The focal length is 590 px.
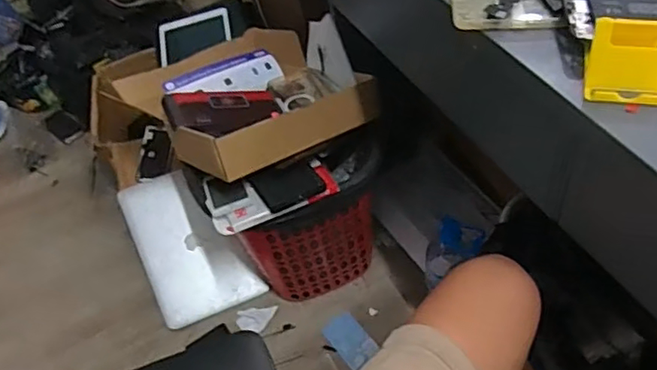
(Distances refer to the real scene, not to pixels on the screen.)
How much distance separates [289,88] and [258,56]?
0.084 metres

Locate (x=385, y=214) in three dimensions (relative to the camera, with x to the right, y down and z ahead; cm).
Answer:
(12.2, 6.4, 123.5)

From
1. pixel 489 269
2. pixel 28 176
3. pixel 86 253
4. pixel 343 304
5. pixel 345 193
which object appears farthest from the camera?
pixel 28 176

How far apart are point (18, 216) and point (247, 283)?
623 mm

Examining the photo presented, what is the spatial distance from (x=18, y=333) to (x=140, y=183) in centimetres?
41.7

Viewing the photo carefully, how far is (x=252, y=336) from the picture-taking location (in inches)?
20.45

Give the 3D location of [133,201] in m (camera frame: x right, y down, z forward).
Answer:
(-0.411, 0.037, 1.300)

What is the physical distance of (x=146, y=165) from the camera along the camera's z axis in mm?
1333

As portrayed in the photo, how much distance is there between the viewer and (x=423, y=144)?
4.013 ft

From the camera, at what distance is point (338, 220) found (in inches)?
41.14

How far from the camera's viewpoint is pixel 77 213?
145.0cm

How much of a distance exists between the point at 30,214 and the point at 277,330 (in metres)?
0.699

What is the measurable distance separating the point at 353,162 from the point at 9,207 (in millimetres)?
928

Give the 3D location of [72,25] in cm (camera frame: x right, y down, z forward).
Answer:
(-66.8, -41.5, 165.5)

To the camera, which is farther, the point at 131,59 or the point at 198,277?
the point at 131,59

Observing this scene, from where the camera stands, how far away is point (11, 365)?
1283mm

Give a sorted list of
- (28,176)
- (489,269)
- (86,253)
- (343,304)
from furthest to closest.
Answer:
(28,176) → (86,253) → (343,304) → (489,269)

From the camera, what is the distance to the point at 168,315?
1.249 meters

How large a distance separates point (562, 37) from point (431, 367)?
0.341 metres

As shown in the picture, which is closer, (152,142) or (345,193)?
(345,193)

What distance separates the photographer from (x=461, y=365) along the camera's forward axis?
0.560 meters

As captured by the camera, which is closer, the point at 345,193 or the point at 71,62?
the point at 345,193

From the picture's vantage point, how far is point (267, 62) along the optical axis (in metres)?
1.111
